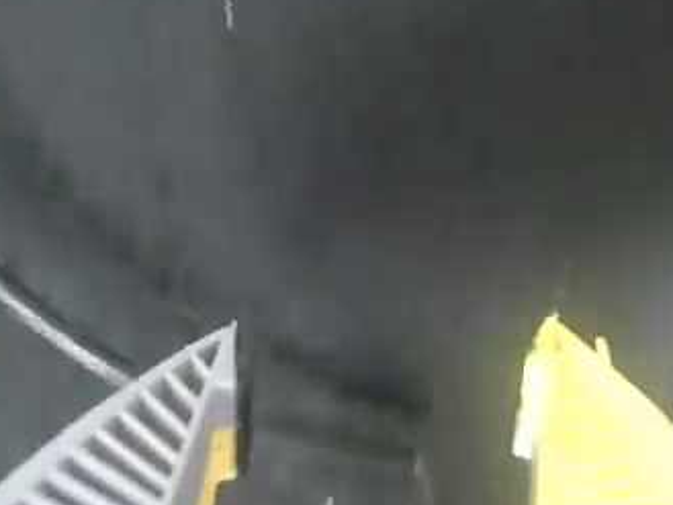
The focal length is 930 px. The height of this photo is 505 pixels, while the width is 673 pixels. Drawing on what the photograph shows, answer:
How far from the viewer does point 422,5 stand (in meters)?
0.138

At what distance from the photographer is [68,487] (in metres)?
0.095

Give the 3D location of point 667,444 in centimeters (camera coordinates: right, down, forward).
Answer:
(3.6, 2.1, 10.1)

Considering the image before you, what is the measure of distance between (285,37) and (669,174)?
6.2cm

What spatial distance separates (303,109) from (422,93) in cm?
1.8

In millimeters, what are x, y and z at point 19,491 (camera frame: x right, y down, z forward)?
(-31, 24, 94)

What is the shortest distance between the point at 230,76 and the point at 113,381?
0.050 m

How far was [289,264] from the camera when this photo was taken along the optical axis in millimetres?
147

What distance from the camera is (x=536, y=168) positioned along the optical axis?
14.2 cm

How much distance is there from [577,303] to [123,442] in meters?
0.076

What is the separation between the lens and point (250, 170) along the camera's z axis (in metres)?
0.144

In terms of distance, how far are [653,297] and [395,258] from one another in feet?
0.133

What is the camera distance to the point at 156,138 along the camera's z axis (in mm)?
144

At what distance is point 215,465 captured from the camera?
10.9cm

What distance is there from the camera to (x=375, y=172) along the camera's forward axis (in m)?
0.143

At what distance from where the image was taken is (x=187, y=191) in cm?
14.5

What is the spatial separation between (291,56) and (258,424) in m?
0.060

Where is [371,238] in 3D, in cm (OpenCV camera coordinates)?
(0.5, -0.2, 14.6)
